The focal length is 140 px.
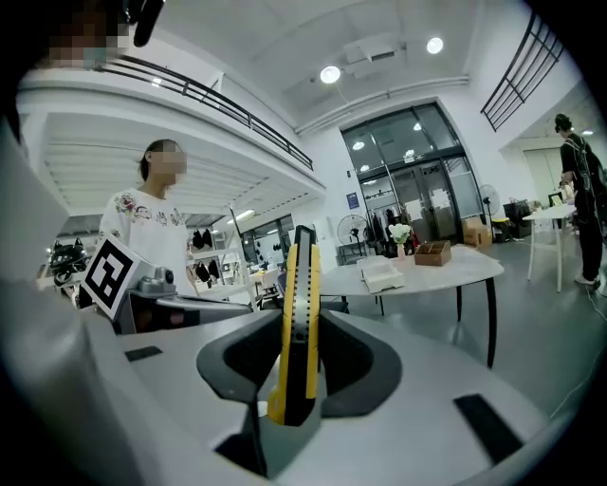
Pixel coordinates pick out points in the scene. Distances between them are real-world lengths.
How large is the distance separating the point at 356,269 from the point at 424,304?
1.218 metres

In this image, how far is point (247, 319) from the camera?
82mm

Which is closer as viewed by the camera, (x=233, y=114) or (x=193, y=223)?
(x=193, y=223)

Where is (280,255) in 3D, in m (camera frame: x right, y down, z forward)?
(-0.905, 0.573, 5.177)

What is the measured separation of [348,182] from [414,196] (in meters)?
1.977

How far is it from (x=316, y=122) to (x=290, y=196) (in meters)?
2.554

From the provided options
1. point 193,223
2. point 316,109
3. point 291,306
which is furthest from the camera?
point 316,109

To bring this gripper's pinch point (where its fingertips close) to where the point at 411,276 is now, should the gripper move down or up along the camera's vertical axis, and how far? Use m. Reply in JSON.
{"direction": "down", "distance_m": 0.149}

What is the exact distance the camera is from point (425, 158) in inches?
117.70

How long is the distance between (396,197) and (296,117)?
412.4 cm

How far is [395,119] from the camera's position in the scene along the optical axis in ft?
10.821

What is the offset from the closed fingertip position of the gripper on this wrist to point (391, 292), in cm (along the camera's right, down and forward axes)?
(41.4, 19.5, 48.5)

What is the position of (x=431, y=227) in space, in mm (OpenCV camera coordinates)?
(3511, -359, 3203)

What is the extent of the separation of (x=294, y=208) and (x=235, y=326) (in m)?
4.853

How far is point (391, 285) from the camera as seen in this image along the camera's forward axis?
61.0 centimetres

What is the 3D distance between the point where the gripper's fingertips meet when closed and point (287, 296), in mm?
11

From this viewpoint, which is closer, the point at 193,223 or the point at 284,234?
the point at 193,223

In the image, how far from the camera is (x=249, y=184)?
2.965m

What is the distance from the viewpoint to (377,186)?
151.53 inches

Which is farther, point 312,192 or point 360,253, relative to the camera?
point 312,192

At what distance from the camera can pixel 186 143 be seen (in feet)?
3.976

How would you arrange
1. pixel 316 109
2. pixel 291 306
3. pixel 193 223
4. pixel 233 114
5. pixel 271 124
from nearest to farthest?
pixel 291 306 < pixel 193 223 < pixel 233 114 < pixel 271 124 < pixel 316 109

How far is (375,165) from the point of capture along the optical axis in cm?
379.4

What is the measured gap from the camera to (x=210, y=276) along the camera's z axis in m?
1.620

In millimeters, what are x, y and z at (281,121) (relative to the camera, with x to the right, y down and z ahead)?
(-710, -3550, 3534)

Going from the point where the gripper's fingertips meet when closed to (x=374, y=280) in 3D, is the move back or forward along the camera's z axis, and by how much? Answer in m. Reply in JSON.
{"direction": "forward", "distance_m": 0.536}

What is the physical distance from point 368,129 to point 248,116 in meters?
3.791
